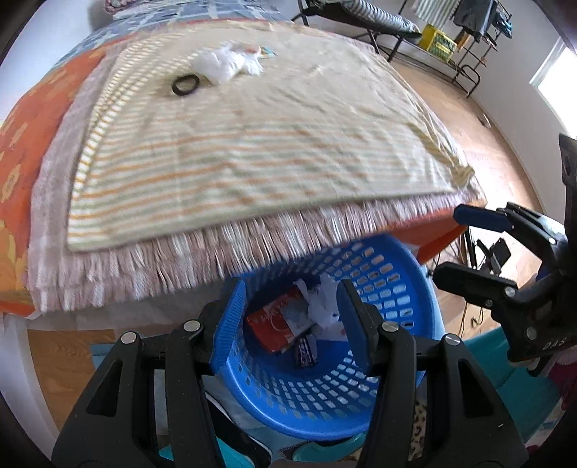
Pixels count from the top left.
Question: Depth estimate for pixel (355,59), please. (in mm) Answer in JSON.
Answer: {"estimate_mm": 346}

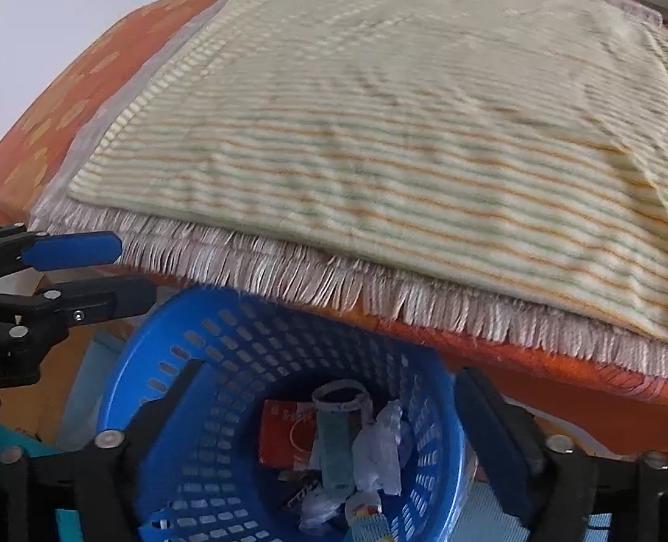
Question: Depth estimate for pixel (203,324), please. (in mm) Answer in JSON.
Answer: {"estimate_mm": 292}

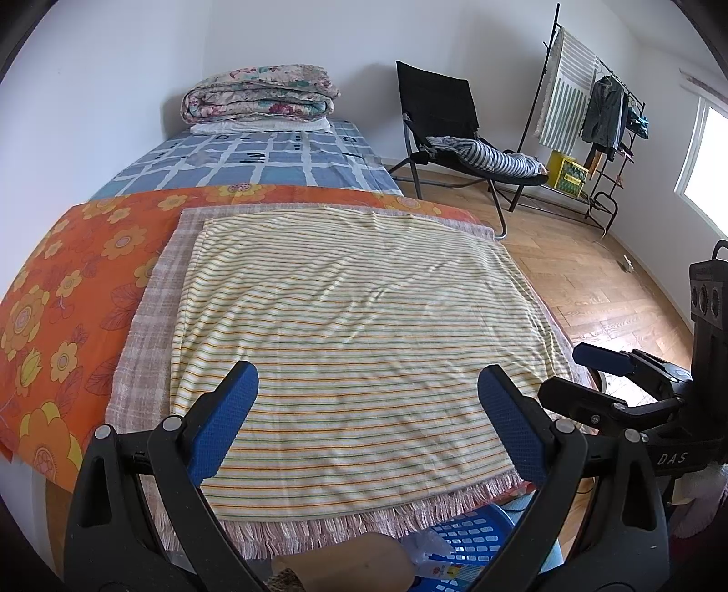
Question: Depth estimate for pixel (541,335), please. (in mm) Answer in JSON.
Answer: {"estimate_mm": 394}

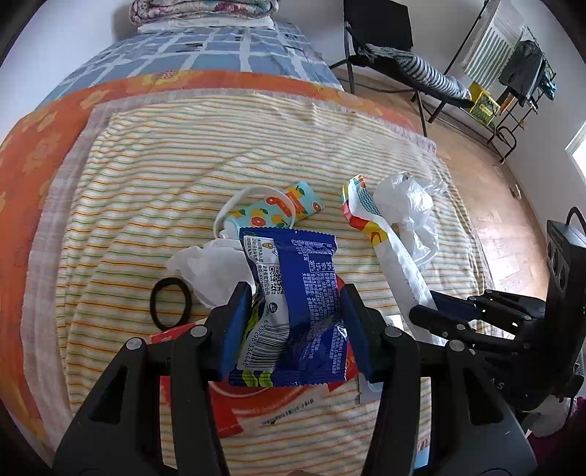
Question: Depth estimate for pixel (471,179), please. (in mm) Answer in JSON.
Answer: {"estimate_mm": 1102}

